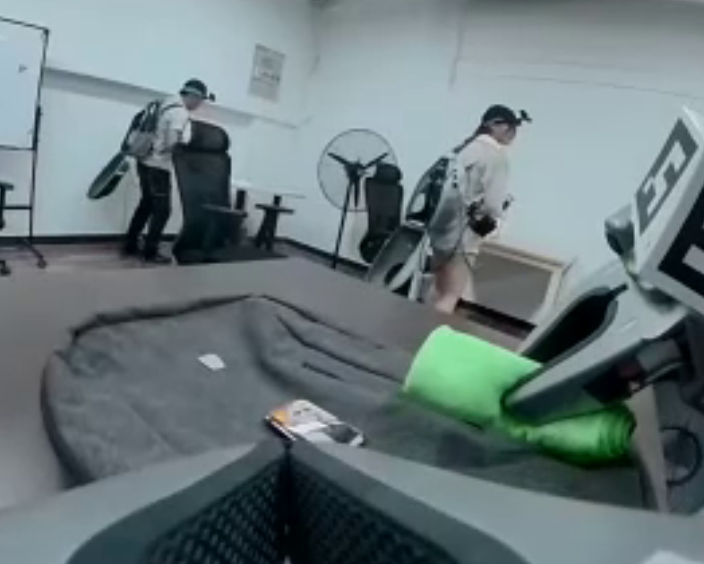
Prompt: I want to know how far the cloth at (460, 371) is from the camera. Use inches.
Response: approx. 10.3in

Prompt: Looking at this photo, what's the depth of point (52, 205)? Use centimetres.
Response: approx. 258.8cm

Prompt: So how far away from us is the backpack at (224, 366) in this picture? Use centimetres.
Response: approx. 36.3cm

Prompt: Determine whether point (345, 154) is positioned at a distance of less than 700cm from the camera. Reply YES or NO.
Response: YES

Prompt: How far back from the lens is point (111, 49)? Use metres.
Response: approx. 2.495m

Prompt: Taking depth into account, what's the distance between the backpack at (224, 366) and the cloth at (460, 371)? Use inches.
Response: approx. 8.5in

